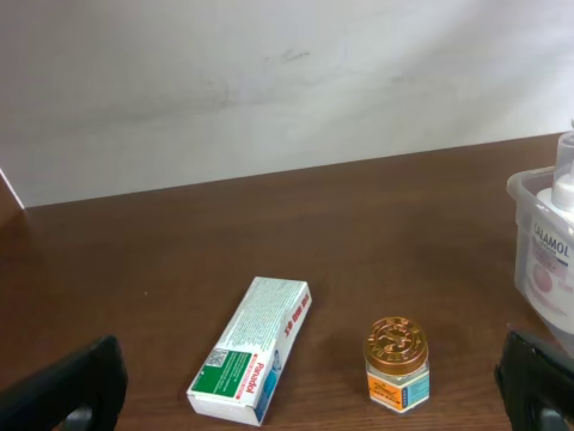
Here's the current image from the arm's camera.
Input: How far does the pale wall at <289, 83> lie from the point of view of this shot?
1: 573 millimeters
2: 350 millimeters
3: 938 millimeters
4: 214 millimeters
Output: 1
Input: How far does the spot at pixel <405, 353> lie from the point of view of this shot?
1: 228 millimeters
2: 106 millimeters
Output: 1
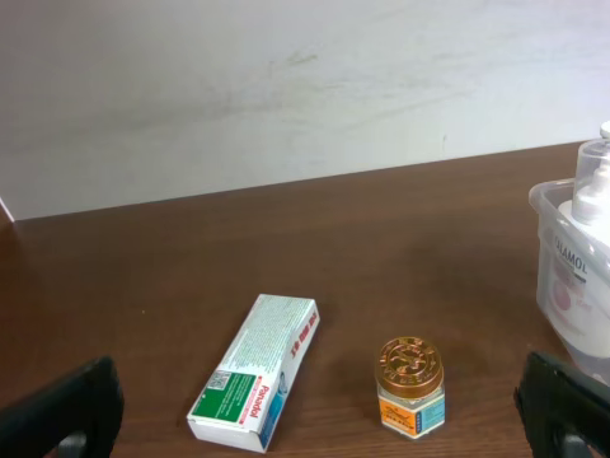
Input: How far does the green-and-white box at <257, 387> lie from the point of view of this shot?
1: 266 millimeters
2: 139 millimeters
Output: 1
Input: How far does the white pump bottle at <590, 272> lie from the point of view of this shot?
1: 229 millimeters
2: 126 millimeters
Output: 1
